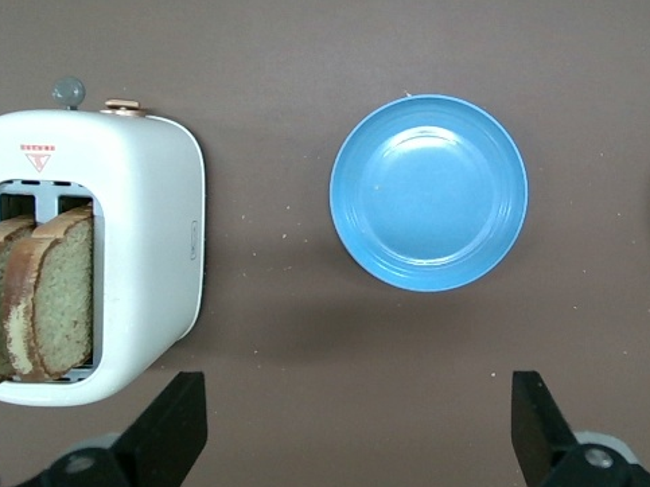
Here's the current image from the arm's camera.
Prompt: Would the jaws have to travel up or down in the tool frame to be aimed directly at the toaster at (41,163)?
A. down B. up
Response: B

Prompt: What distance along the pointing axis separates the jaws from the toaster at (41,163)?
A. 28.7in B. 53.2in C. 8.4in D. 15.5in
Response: C

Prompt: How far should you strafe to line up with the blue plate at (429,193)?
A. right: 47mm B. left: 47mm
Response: A

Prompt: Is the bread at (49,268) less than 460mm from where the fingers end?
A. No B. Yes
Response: B

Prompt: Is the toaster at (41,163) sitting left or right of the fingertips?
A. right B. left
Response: B

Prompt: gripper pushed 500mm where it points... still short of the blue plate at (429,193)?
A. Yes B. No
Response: B

